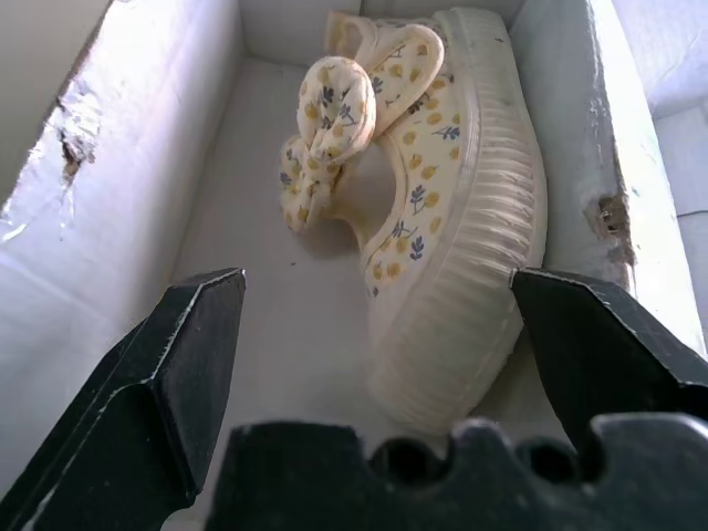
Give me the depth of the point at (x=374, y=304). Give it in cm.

Roughly 12.6 centimetres.

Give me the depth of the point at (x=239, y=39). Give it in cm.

Roughly 18.5 centimetres.

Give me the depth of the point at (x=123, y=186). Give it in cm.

Roughly 11.2 centimetres.

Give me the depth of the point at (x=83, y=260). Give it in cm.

Roughly 10.0 centimetres.

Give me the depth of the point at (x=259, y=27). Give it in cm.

Roughly 18.4 centimetres.

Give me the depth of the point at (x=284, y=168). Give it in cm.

Roughly 15.0 centimetres.

